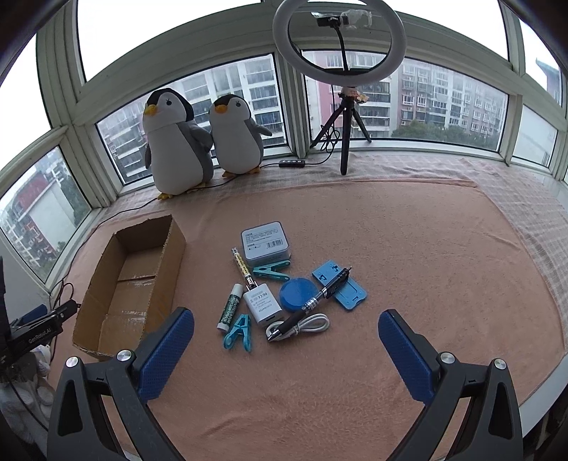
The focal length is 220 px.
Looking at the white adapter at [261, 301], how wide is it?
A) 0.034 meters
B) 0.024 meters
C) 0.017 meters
A
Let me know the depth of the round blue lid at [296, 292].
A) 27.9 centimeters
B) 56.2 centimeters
A
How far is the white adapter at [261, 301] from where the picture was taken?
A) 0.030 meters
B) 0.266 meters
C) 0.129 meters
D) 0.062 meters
B
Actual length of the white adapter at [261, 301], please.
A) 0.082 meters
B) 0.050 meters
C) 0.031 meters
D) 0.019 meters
B
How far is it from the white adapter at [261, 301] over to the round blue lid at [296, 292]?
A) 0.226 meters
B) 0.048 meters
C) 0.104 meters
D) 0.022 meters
B
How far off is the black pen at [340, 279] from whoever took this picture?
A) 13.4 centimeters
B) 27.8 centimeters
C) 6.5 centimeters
B
